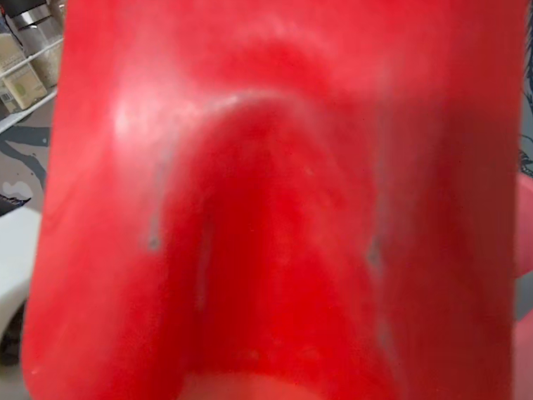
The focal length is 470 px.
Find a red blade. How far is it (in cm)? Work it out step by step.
Pixel: (203, 114)
Opposite edges: (58, 101), (517, 123)
Size in pixels = √((517 - 58)² + (123 - 101)²) = 460 px
Actual size ≈ 5.9 cm
Distance = focal length × actual size / size in pixels = 470 × 5.9 / 460 = 6.0 cm
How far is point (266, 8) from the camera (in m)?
0.056
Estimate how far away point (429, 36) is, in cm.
5.6
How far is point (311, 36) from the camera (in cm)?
5.6
